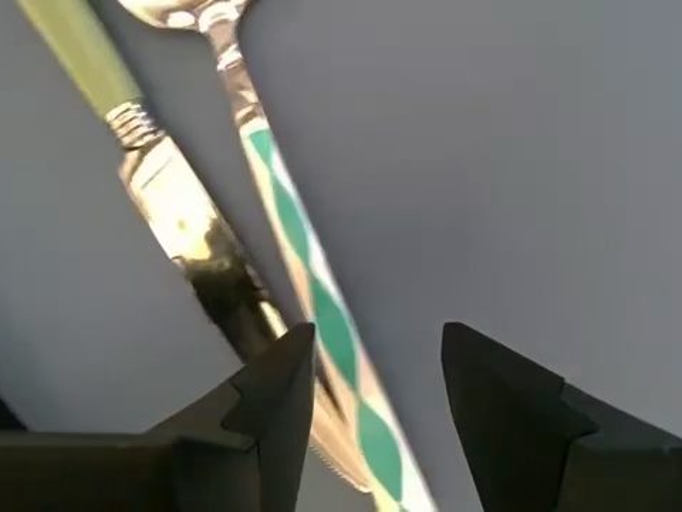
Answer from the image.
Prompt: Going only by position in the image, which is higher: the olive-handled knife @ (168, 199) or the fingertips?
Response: the olive-handled knife @ (168, 199)

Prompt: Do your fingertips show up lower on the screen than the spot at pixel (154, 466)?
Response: no

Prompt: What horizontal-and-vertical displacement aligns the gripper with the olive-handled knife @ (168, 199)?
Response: left by 5.2 centimeters and up by 3.0 centimeters

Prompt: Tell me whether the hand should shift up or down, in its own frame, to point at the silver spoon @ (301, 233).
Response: up

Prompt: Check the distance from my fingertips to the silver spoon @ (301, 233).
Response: roughly 3.2 centimeters

